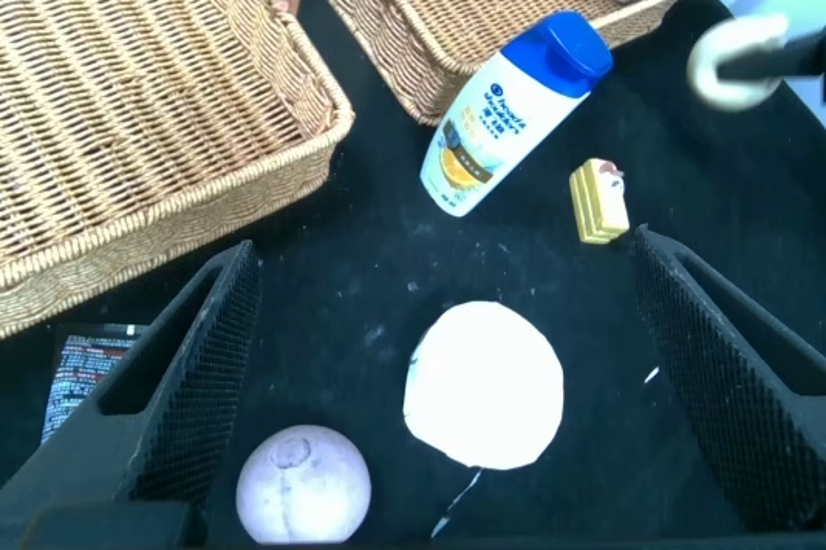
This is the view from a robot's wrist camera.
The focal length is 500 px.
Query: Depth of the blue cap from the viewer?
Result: Around 25.8 cm
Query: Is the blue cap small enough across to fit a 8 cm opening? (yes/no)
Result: Yes
